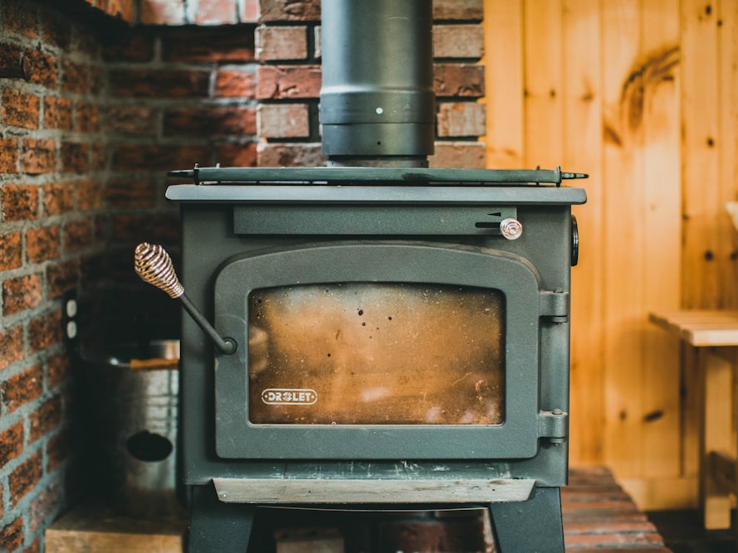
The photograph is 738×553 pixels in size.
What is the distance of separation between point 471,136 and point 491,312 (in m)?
0.56

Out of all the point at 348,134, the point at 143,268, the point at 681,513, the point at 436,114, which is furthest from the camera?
the point at 681,513

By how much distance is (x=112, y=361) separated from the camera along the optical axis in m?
1.91

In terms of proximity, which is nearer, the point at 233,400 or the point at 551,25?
the point at 233,400

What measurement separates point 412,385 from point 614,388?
94 cm

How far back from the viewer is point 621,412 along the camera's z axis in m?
2.20

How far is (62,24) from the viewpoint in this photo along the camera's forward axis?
1852 millimetres

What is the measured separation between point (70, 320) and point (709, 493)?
5.08ft

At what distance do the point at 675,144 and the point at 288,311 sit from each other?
120cm

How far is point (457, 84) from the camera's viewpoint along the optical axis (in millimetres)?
1850

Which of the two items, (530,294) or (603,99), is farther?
(603,99)

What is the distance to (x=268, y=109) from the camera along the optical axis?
1855mm

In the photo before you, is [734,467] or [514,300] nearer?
[514,300]

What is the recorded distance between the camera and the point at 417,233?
4.57ft

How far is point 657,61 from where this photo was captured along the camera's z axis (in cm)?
212

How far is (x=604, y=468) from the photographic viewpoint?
2138 millimetres

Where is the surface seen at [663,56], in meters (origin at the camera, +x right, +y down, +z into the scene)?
(0.73, -0.54, 2.12)

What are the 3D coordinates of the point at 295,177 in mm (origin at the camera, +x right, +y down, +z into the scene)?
(-120, -160, 1401)

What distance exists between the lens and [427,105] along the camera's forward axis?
1563mm

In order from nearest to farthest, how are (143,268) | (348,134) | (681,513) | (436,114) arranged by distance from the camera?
1. (143,268)
2. (348,134)
3. (436,114)
4. (681,513)

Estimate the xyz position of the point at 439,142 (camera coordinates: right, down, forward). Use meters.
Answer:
(0.15, -0.29, 1.85)

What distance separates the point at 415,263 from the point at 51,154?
0.86 metres

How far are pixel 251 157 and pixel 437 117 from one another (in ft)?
1.63
